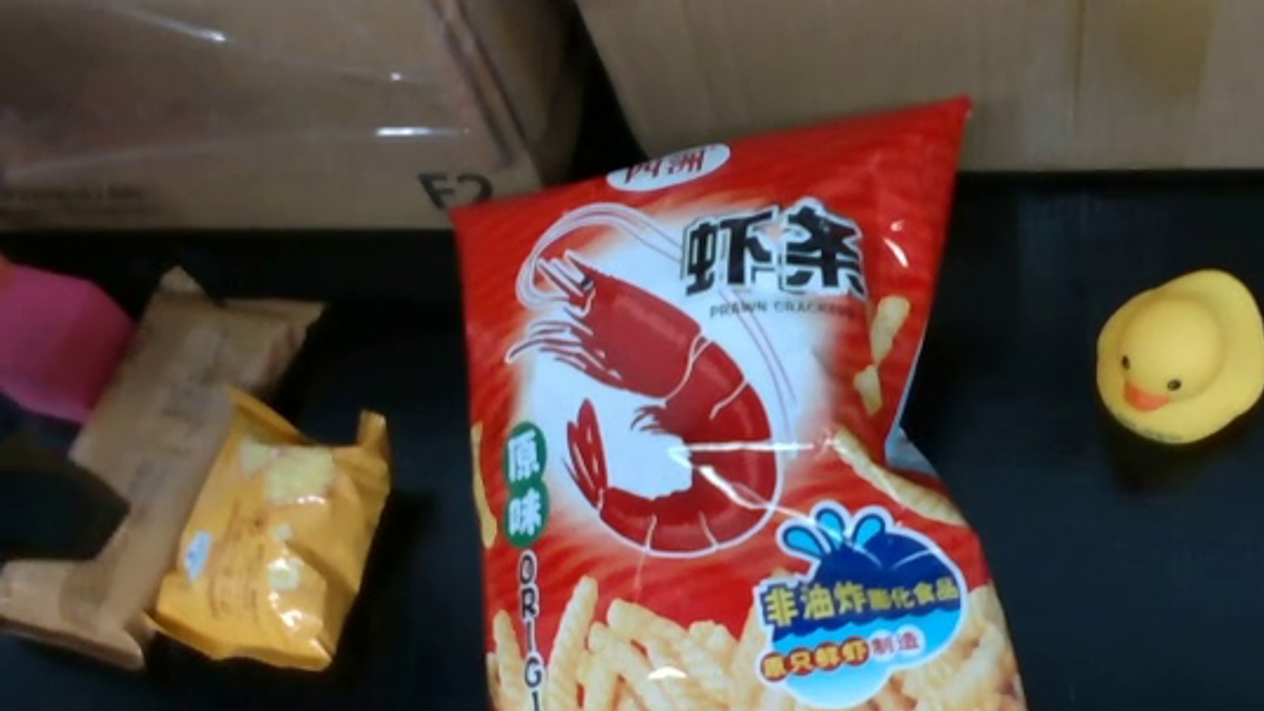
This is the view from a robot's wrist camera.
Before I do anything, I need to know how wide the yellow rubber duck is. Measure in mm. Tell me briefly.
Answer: Maybe 49 millimeters.
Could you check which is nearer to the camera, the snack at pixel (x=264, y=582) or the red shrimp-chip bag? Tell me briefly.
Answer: The red shrimp-chip bag, by the look of it.
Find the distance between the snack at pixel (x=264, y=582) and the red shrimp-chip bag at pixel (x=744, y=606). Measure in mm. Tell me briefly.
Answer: Estimated: 157 millimeters.
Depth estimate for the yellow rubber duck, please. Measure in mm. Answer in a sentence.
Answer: It's about 395 millimeters away.
